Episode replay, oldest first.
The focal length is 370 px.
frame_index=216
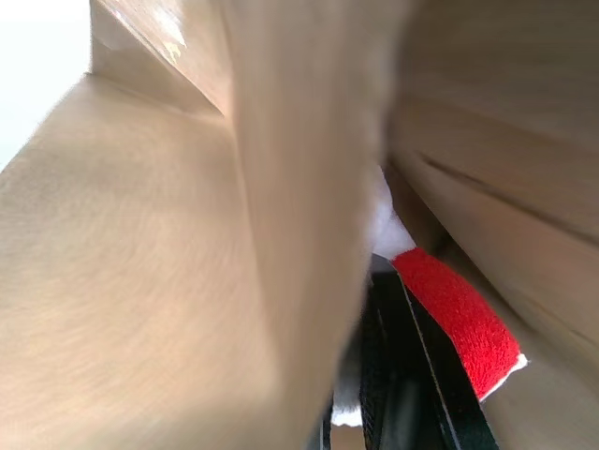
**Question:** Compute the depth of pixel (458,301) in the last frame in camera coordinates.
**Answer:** 9.7 cm

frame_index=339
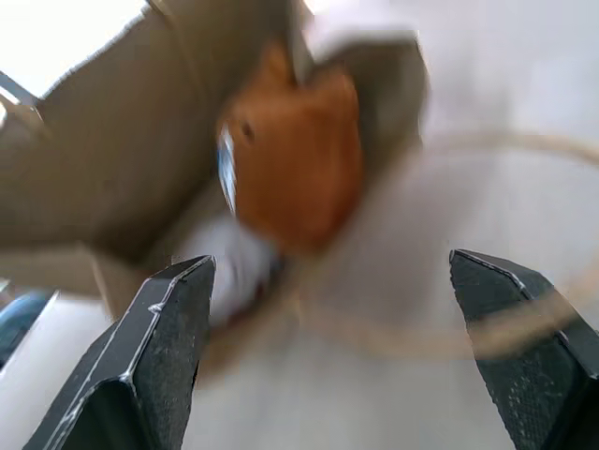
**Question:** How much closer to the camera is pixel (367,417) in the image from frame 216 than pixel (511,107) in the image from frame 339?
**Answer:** 12.2 cm

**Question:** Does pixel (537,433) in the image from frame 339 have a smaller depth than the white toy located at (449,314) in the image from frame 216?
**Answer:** Yes

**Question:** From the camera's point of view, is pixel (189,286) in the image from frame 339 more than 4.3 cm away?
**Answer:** Yes

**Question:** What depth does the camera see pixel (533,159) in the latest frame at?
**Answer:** 16.9 cm

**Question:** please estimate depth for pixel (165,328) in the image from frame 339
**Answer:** 6.6 cm

